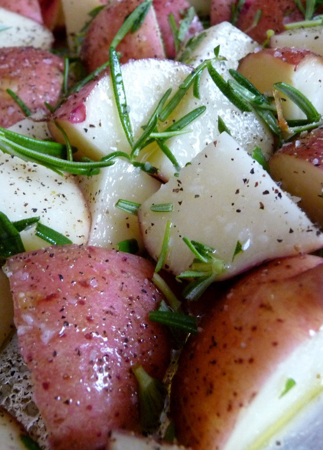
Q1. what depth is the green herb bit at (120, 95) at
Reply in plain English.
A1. Somewhere near 0.140 meters.

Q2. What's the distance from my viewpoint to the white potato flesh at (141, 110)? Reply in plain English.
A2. It's 0.144 meters away.

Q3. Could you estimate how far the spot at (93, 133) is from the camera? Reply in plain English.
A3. It's 0.140 meters away.

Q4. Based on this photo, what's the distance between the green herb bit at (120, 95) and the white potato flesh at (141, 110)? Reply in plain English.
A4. Roughly 0.007 meters.

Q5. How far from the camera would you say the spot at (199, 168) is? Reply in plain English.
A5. I'd say 0.129 meters.

